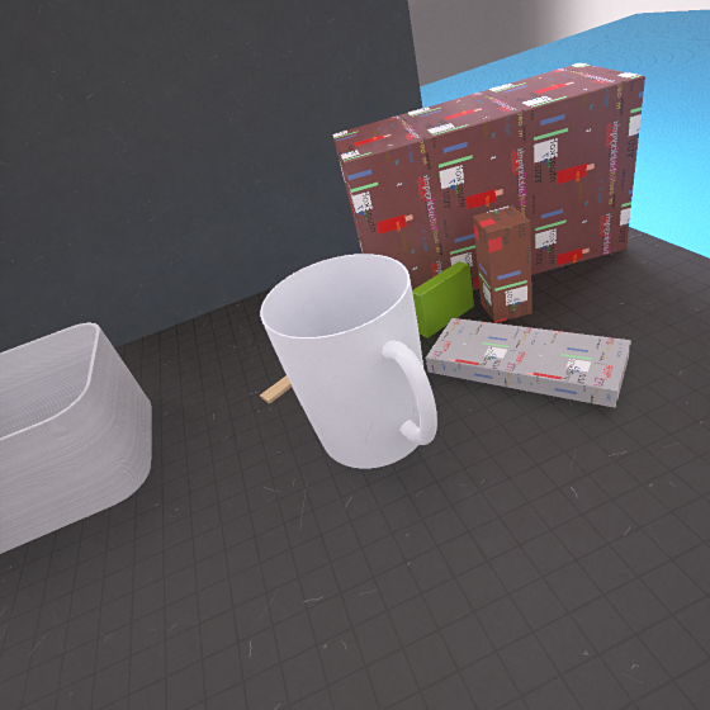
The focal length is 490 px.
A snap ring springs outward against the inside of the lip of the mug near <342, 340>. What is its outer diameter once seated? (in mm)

89

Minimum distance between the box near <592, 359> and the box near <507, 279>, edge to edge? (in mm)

20

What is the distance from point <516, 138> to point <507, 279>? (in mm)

111

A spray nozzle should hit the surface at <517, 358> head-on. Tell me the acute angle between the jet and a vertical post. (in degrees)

0

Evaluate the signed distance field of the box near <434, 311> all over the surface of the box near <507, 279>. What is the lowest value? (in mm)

7

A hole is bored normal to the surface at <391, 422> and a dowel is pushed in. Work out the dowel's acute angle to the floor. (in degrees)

4

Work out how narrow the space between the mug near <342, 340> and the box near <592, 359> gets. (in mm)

24

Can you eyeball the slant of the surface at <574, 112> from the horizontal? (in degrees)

90

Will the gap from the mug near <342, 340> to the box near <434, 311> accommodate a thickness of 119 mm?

no

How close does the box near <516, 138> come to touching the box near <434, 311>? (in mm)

15

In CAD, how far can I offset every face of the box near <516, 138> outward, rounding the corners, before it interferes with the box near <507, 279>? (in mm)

23

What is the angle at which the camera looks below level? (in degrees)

36

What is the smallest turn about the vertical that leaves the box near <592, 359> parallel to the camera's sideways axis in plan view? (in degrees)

31

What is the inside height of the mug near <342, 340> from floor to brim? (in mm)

113

